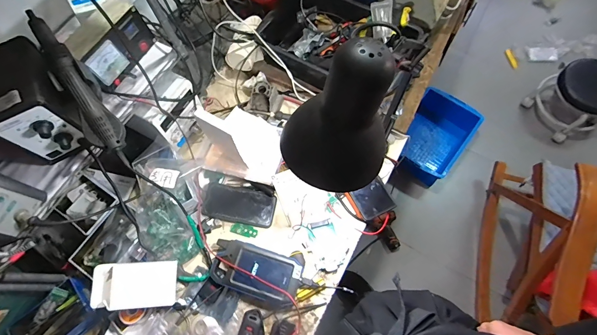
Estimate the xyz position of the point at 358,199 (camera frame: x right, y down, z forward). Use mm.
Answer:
(129, 67, 640)

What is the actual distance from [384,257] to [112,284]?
3.493 ft

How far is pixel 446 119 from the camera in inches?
61.44

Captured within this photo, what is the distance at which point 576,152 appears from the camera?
58.04 inches

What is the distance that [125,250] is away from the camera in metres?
0.621

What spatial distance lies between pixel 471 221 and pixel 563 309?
0.604 m

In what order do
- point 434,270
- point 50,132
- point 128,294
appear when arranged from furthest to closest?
point 434,270 > point 128,294 > point 50,132

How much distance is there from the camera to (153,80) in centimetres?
60.3

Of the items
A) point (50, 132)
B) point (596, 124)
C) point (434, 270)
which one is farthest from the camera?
point (596, 124)

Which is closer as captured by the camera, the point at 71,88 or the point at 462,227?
the point at 71,88

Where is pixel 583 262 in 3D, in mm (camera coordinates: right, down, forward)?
(770, 257, 811)

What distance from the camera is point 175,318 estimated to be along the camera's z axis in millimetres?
616

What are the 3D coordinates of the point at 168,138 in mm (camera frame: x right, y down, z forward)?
(-294, -66, 680)

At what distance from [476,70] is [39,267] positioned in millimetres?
2112

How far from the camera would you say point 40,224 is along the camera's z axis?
49.1 cm

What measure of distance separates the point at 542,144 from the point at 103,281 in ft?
6.112

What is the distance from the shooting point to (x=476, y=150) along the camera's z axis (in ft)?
4.939

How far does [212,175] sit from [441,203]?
1.146m

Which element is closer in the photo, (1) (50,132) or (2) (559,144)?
(1) (50,132)

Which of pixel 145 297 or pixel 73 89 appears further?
pixel 145 297

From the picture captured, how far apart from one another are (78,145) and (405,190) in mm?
1285

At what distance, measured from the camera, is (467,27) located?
168.3 cm

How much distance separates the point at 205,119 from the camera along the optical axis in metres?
0.566
